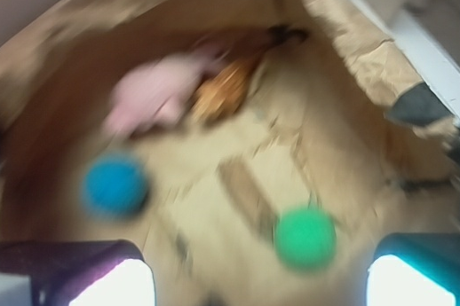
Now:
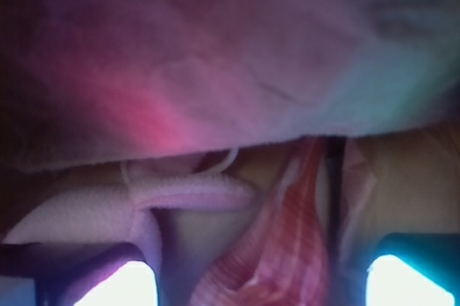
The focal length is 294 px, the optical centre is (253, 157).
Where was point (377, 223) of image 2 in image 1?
[272, 92]
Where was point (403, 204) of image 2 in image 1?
[284, 88]
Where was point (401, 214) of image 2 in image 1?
[283, 91]
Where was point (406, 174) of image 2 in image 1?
[289, 78]
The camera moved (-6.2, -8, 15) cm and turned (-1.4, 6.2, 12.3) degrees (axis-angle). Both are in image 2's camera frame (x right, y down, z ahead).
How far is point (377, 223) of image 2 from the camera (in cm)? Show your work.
Match in image 1: (272, 92)
Lens distortion: small
Corrected for the turn = (272, 92) rotated by (1.4, -6.2, -12.3) degrees = (225, 85)
Shift in x = 225 - 377 = -152 px
Pixels from centre = 225 - 253 = -28 px
Depth = (focal length × move right - pixels from centre × move ahead) / shift = (294 × (-6.2) - (-28) × 15) / (-152) = (-1822.8 - (-420)) / (-152) = -1402.8 / (-152) = 9.2 cm
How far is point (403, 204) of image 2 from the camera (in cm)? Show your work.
Match in image 1: (284, 88)
Lens distortion: small
Corrected for the turn = (284, 88) rotated by (1.4, -6.2, -12.3) degrees = (236, 79)
Shift in x = 236 - 403 = -167 px
Pixels from centre = 236 - 253 = -17 px
Depth = (focal length × move right - pixels from centre × move ahead) / shift = (294 × (-6.2) - (-17) × 15) / (-167) = (-1822.8 - (-255)) / (-167) = -1567.8 / (-167) = 9.4 cm
